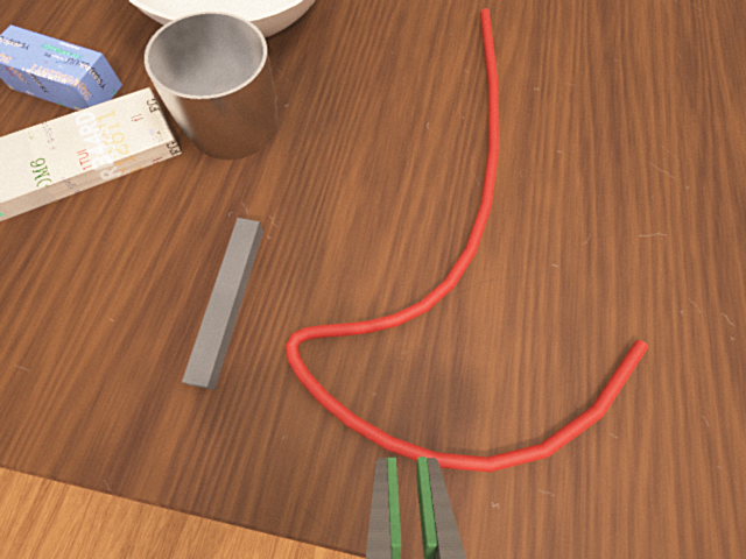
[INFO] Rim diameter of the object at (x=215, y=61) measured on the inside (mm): 60
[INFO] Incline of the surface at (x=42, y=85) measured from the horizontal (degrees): 90
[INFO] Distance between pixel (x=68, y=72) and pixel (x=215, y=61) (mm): 86
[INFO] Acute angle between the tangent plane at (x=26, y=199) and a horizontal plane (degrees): 88
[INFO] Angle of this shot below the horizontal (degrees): 68
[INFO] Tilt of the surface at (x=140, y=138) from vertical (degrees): 90
